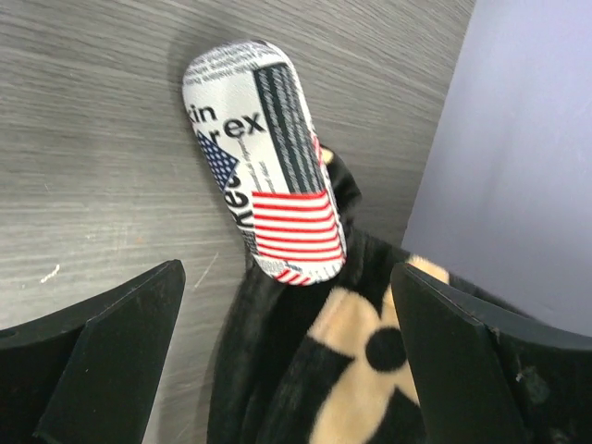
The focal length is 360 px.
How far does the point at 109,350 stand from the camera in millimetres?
91

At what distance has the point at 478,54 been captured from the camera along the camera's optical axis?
1.248 feet

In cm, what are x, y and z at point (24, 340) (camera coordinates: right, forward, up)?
(-5.1, 6.9, -2.2)

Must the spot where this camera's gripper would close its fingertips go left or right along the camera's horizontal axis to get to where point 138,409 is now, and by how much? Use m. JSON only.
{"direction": "left", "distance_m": 0.044}

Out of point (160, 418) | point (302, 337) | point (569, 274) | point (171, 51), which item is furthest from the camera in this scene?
point (569, 274)

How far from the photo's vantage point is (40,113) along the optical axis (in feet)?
0.552

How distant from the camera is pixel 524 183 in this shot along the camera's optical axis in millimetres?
359

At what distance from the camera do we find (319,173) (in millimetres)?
211

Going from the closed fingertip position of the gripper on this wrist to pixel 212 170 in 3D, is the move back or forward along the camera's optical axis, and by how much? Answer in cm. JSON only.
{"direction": "forward", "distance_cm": 6.4}

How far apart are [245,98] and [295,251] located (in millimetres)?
98

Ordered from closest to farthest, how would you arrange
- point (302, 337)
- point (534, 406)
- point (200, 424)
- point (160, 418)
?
point (534, 406), point (302, 337), point (160, 418), point (200, 424)

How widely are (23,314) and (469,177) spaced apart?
16.14 inches

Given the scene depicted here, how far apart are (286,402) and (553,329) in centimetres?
18.4

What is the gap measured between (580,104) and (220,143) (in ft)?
1.098

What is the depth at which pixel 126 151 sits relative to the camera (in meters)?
0.197

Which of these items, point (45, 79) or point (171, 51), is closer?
point (45, 79)

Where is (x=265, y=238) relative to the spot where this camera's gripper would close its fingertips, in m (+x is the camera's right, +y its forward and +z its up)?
(-0.014, 0.080, 0.010)

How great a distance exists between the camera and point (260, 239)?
231 mm

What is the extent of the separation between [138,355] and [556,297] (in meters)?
0.389

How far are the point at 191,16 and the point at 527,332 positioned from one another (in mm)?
209

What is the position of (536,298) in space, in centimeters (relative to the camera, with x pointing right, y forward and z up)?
(24.8, 36.3, -7.3)

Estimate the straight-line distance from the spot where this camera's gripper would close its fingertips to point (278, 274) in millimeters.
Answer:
106

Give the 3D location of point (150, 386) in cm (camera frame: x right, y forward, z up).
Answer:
(-4.6, 11.8, -5.2)

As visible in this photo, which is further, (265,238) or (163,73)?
(265,238)

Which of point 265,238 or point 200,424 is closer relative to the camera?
point 265,238

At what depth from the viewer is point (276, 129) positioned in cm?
18.8

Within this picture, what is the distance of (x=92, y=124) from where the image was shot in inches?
7.21
